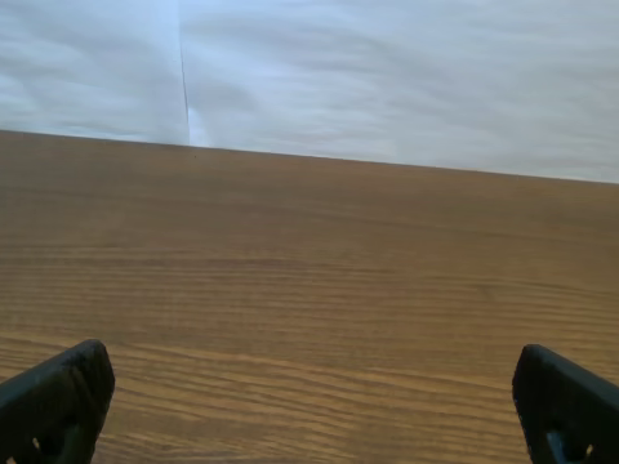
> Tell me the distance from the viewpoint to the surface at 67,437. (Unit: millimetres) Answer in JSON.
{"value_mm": 86}
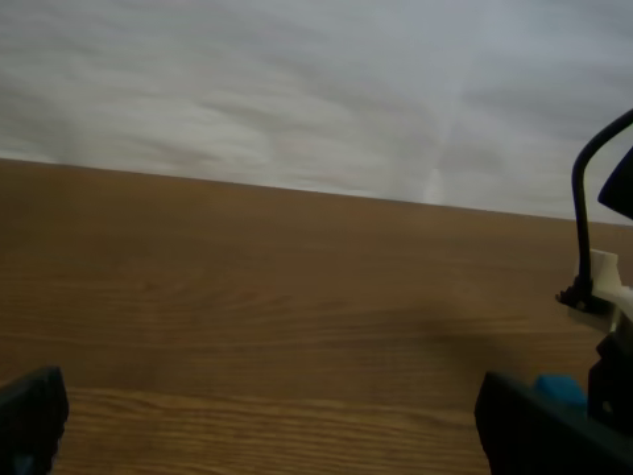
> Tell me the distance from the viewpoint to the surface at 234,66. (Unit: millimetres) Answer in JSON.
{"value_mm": 539}
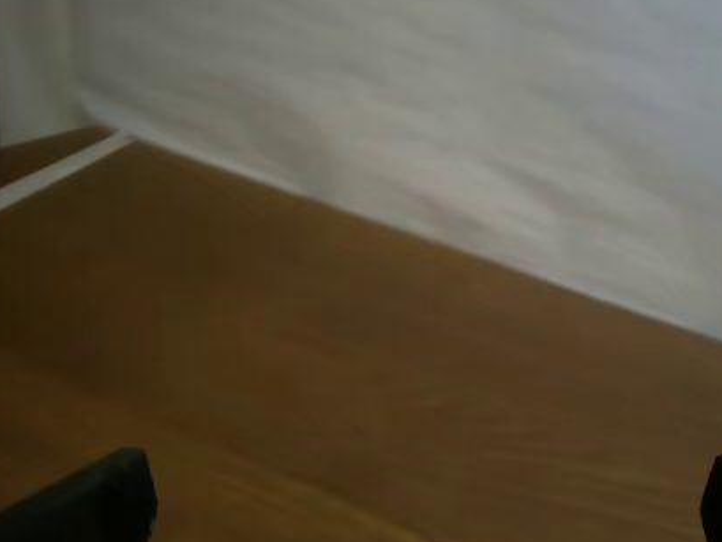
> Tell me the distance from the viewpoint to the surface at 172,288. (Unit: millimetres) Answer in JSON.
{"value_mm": 490}
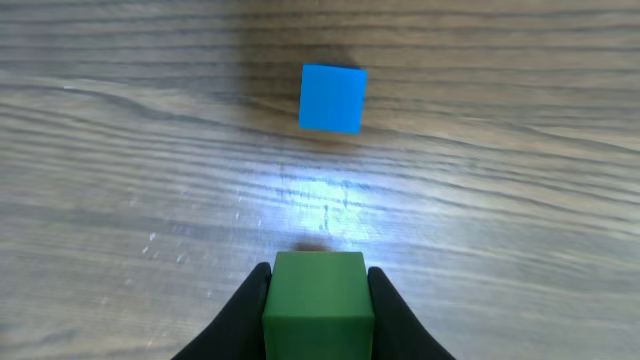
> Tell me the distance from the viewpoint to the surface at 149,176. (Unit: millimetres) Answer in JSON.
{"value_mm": 177}
